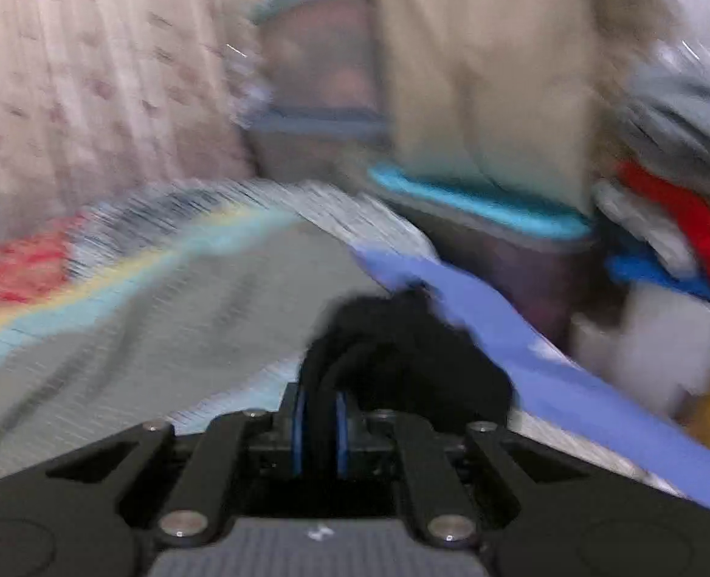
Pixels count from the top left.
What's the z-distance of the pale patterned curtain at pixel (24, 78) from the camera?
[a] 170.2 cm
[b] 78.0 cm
[b] 78.0 cm
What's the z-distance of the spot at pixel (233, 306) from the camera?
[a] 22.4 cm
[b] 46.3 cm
[b] 46.3 cm
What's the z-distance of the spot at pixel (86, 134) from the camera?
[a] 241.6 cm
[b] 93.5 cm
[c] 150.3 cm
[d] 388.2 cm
[b] 93.5 cm
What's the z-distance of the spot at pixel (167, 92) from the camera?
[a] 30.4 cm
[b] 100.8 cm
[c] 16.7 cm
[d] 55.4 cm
[b] 100.8 cm
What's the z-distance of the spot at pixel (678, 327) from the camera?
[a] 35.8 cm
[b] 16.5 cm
[a] 35.8 cm
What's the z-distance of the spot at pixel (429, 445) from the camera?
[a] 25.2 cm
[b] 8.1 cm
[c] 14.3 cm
[b] 8.1 cm
